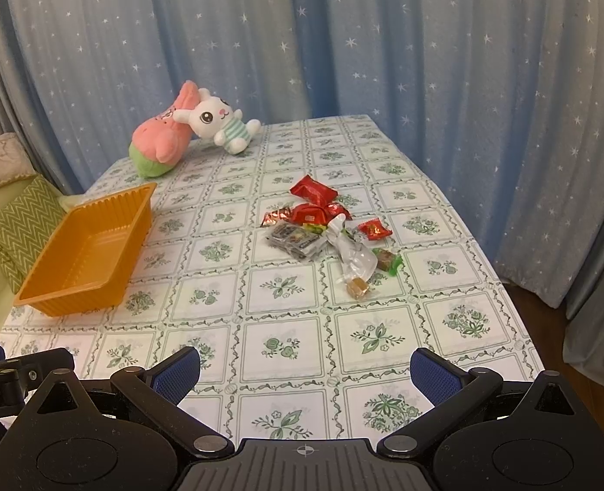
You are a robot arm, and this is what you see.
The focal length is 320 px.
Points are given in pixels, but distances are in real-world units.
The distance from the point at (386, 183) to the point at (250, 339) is 36.4 cm.
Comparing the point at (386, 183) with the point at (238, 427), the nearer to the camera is the point at (238, 427).
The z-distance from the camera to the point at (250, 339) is 34.1 cm.
